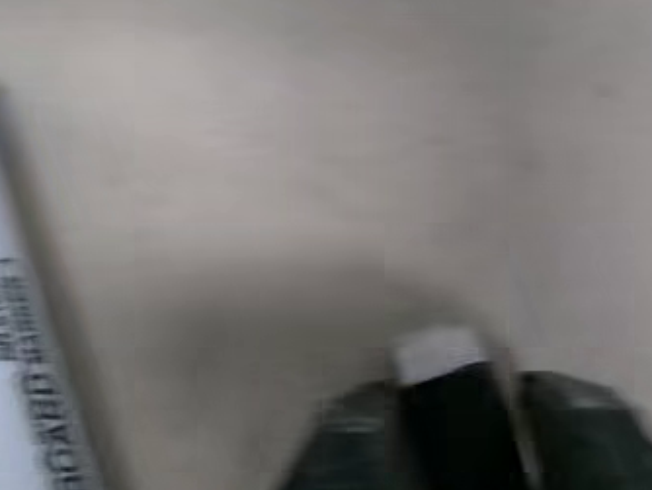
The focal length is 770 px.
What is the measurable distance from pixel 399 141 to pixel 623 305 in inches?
1.65

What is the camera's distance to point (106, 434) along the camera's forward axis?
0.350 ft

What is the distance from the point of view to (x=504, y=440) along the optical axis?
9.5 centimetres

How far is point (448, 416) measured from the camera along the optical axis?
95mm

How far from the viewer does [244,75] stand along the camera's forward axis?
0.119 metres

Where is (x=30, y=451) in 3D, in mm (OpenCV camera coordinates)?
(-39, 28, 102)

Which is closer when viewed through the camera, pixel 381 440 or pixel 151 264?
pixel 381 440

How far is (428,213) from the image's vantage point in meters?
0.115

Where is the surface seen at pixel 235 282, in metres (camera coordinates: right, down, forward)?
(-0.013, 0.006, 0.112)

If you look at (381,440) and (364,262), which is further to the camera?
(364,262)

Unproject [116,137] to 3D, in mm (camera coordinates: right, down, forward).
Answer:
(-30, -15, 117)

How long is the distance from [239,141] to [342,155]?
0.050 feet

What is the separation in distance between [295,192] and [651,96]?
57mm

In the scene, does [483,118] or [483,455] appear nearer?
[483,455]

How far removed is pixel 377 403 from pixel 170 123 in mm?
54

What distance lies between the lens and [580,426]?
8.1cm

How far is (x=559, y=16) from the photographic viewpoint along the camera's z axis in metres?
0.121

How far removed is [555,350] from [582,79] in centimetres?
4.3

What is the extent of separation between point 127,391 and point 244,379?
1.6cm

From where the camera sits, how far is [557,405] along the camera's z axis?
0.087m

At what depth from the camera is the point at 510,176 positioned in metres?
0.116
